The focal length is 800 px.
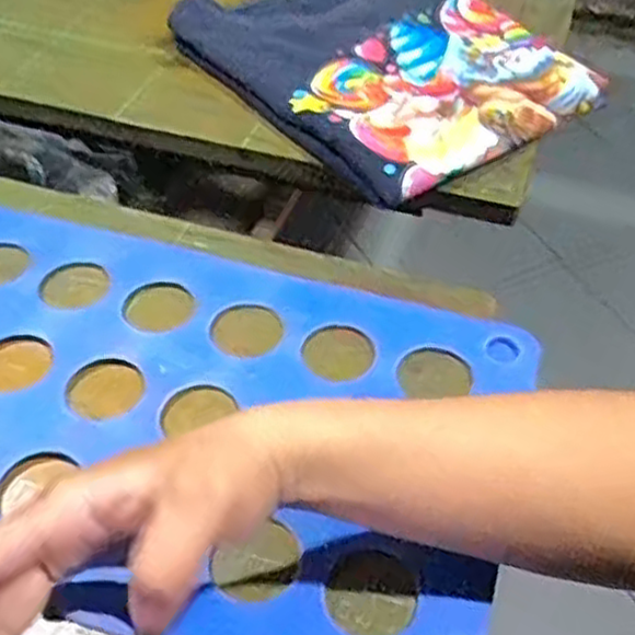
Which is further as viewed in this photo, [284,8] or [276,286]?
[284,8]

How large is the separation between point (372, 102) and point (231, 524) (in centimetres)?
40.3

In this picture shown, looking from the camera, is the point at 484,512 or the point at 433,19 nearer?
the point at 484,512

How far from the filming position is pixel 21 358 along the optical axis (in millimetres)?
433

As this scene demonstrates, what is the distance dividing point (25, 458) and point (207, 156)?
10.93 inches

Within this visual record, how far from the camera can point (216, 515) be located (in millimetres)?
253

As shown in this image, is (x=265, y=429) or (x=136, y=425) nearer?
(x=265, y=429)

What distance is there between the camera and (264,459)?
0.931 ft

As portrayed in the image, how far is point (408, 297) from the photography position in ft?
1.578

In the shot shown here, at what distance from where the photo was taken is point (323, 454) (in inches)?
11.74

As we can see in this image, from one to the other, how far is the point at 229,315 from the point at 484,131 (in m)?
0.227

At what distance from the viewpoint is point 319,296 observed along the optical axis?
1.547 feet

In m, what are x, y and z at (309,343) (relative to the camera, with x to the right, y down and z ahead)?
(-0.004, 0.014, 0.447)

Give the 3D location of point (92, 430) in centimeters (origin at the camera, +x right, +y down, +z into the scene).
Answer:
(-11.2, 5.6, 40.3)

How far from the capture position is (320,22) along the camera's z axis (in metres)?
0.639

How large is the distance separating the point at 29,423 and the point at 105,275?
106 millimetres

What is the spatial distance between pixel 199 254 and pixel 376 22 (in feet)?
0.885

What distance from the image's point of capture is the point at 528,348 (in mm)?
437

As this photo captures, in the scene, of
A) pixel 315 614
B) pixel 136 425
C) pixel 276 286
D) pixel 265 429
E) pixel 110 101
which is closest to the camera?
pixel 265 429

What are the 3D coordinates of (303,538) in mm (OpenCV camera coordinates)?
(-6, 100, 365)

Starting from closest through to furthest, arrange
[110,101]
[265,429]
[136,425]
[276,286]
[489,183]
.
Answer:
1. [265,429]
2. [136,425]
3. [276,286]
4. [489,183]
5. [110,101]

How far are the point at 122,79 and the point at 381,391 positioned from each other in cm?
37.1

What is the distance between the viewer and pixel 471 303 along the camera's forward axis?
1.558ft
